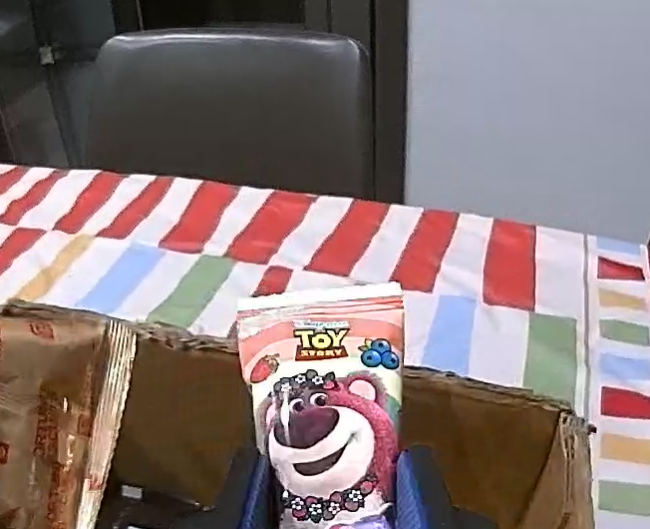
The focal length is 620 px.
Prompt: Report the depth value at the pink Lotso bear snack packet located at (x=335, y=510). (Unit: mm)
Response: 116 mm

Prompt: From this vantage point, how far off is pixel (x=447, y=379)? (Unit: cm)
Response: 19.9 cm

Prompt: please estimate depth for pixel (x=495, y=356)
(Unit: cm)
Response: 41.0 cm

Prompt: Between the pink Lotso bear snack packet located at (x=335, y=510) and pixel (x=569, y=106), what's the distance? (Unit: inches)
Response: 49.4 in

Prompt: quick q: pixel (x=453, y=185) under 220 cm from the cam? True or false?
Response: true

